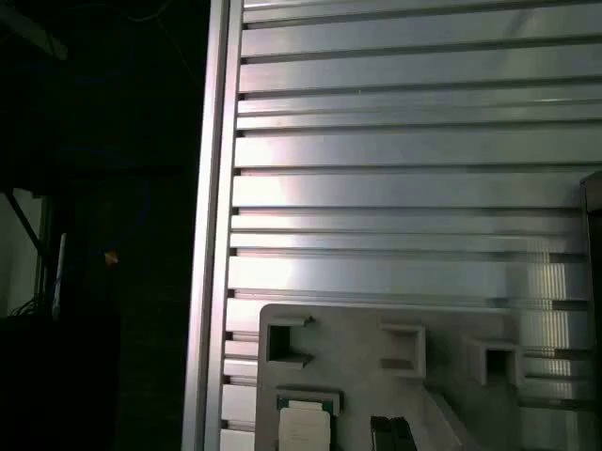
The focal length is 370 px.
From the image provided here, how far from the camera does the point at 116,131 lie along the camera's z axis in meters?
1.26

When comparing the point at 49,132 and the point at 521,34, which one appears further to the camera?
the point at 49,132

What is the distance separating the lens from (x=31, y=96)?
1.31 m

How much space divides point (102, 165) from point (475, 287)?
4.179 feet

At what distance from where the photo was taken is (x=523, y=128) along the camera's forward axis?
0.33m

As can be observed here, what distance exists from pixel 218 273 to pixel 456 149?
0.25m

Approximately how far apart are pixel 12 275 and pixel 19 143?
487 millimetres

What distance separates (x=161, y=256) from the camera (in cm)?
120.4

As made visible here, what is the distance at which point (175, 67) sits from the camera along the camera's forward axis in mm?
1264

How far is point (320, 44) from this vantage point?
0.35 m

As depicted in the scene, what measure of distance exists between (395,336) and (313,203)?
13.9 cm

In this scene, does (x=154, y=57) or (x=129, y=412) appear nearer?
(x=129, y=412)

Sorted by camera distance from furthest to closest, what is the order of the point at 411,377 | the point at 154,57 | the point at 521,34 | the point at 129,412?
the point at 154,57
the point at 129,412
the point at 521,34
the point at 411,377

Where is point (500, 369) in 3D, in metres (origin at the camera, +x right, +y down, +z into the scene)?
(0.168, 0.118, 0.310)

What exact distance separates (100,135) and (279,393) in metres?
1.25

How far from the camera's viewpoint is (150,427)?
3.790ft

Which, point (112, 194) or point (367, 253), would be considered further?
point (112, 194)

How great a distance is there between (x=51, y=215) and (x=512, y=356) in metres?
1.41

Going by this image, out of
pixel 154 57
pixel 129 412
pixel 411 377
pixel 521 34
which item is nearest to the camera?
pixel 411 377

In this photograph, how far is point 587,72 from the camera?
1.082 feet

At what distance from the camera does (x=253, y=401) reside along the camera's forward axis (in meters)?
0.33

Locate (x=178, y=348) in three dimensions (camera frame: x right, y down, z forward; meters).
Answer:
(-0.390, 0.372, 1.168)

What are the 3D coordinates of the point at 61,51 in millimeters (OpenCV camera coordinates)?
(-861, -642, 1317)
